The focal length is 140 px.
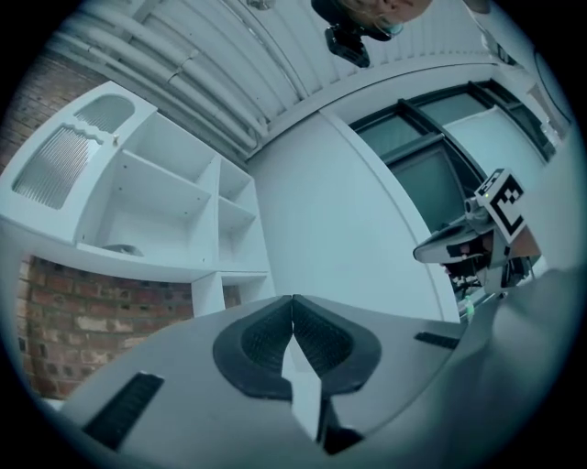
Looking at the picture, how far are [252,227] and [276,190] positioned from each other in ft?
1.846

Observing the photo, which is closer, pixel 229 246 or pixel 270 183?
pixel 229 246

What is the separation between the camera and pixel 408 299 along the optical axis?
1.870 feet

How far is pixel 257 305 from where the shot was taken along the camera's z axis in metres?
0.090

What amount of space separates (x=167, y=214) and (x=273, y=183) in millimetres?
912

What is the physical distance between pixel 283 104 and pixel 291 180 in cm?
99.0

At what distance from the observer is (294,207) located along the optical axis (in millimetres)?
1063

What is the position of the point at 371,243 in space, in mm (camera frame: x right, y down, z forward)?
(461, 66, 747)

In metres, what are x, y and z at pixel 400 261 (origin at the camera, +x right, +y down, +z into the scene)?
(0.596, 0.164, 0.644)

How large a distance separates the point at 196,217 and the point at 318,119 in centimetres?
145.6

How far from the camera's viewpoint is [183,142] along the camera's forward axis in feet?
1.700

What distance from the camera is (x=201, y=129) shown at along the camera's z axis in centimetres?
97.9

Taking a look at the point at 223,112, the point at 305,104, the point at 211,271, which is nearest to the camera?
the point at 211,271

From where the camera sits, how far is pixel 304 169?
1.112 m

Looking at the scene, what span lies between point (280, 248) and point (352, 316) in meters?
0.981

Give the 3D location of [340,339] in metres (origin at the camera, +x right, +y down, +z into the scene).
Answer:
(0.025, 0.056, 0.059)

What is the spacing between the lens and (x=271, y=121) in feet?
4.471

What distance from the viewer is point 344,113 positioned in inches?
47.19

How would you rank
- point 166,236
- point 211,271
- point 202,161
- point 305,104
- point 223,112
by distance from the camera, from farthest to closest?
point 305,104
point 223,112
point 202,161
point 166,236
point 211,271

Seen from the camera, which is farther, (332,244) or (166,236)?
(332,244)

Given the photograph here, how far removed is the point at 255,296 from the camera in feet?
2.114

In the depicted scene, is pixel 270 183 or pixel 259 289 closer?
pixel 259 289

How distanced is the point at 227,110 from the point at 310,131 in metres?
0.800
